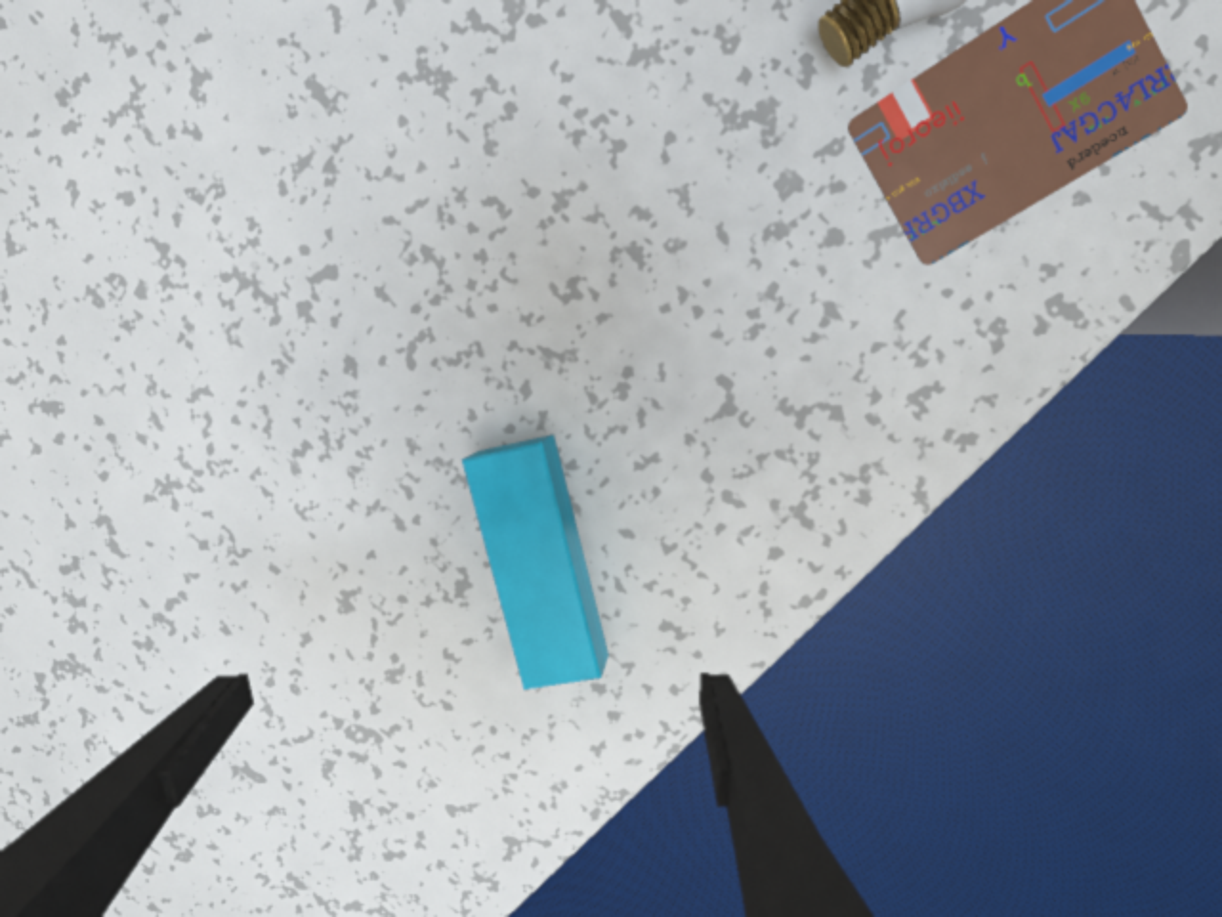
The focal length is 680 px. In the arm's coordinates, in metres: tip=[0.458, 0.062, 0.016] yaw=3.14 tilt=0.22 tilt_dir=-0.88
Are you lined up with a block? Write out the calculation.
Block: at (537, 562)
Where the gripper would land: (550, 574)
Gap right in the image ≈ -0.005 m
Gap up in the image ≈ 0.005 m
Image right, in the arm's axes = (cos(yaw), sin(yaw)) = (cos(3.14), sin(3.14)) = (-1.000, 0.002)
Image up, in the arm's axes = (-sin(yaw), cos(yaw)) = (-0.002, -1.000)
Move = gap right × image right + gap up × image up = -0.005 × (-1.000, 0.002) + 0.005 × (-0.002, -1.000) = (0.005, -0.005) m
Target = tip + move = (0.458, 0.062) + (0.005, -0.005) = (0.463, 0.057) m
Length of the move = √(0.005² + (-0.005)²) = 0.007 m
Lined up (within 0.02 m)? 0.007 < 0.02, so yes
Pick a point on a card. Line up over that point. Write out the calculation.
Card: at (1014, 117)
Where the gripper would land: (550, 574)
Gap right in the image ≈ 0.148 m
Gap up in the image ≈ 0.150 m
Image right, in the arm's axes = (cos(yaw), sin(yaw)) = (cos(3.14), sin(3.14)) = (-1.000, 0.002)
Image up, in the arm's axes = (-sin(yaw), cos(yaw)) = (-0.002, -1.000)
Move = gap right × image right + gap up × image up = 0.148 × (-1.000, 0.002) + 0.150 × (-0.002, -1.000) = (-0.148, -0.150) m
Target = tip + move = (0.458, 0.062) + (-0.148, -0.150) = (0.310, -0.088) m
Length of the move = √((-0.148)² + (-0.150)²) = 0.211 m
Lined up before moving (within 0.02 m)? 0.211 ≥ 0.02, so no
